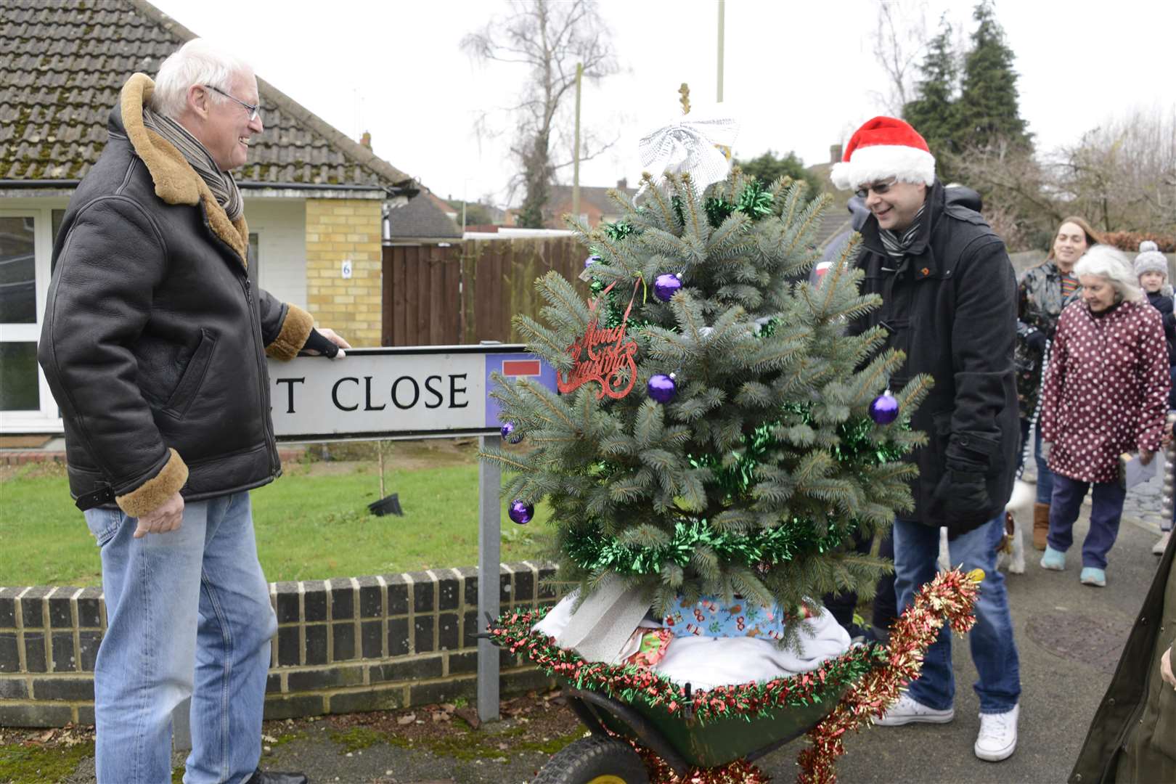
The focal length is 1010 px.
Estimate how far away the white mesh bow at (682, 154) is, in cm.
289.3
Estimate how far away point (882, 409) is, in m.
2.561
